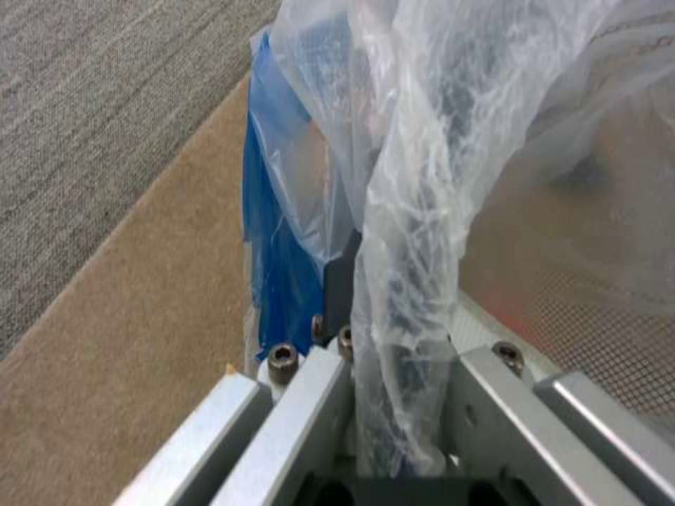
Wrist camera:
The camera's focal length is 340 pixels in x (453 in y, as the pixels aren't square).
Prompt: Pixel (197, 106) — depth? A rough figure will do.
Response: Roughly 54 centimetres from the viewpoint.

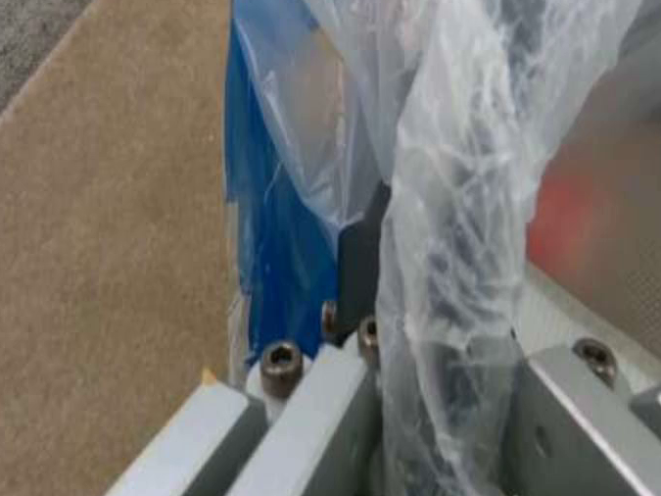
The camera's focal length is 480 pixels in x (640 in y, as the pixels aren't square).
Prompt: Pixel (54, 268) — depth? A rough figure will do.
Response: Roughly 43 centimetres from the viewpoint.

